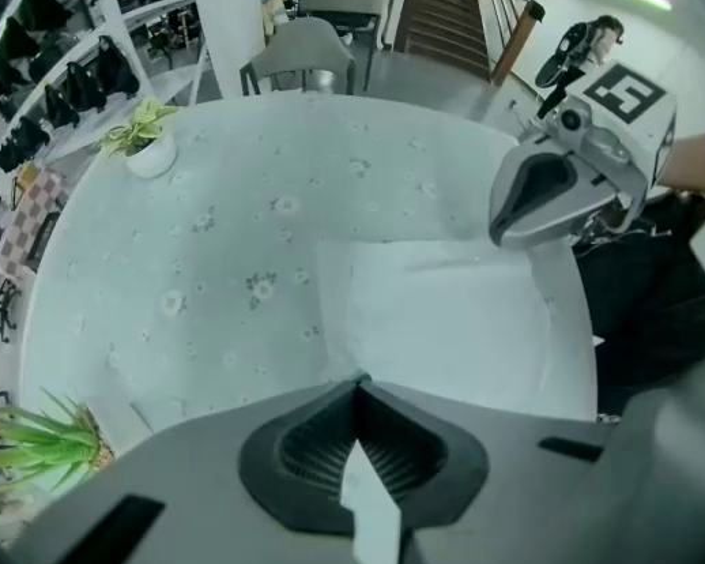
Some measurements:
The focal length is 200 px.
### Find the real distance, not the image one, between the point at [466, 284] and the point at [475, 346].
0.056 m

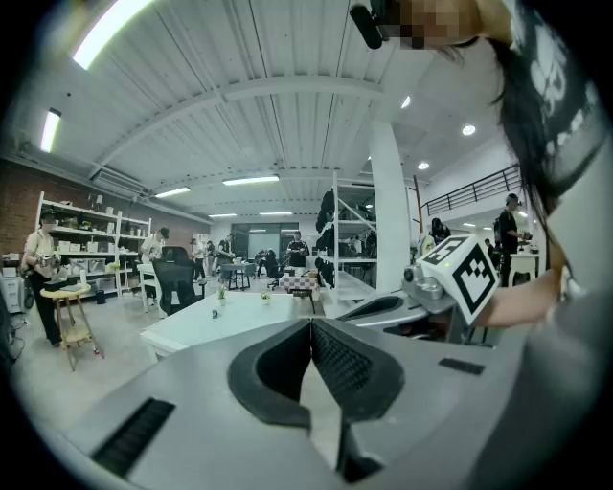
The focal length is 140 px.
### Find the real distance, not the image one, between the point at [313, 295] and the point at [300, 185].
2.952 m

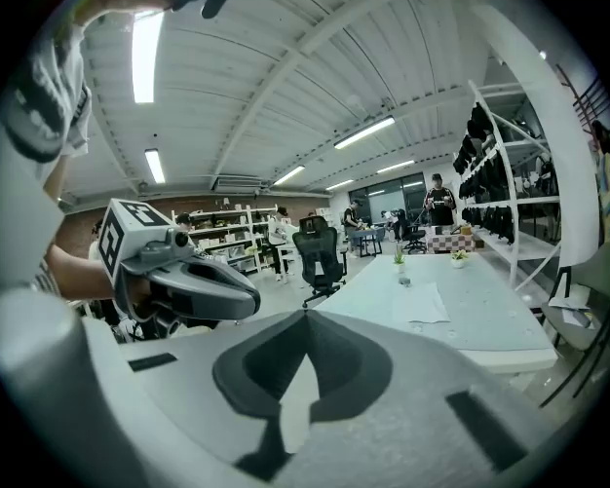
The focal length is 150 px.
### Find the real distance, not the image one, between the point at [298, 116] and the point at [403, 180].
4.873 m

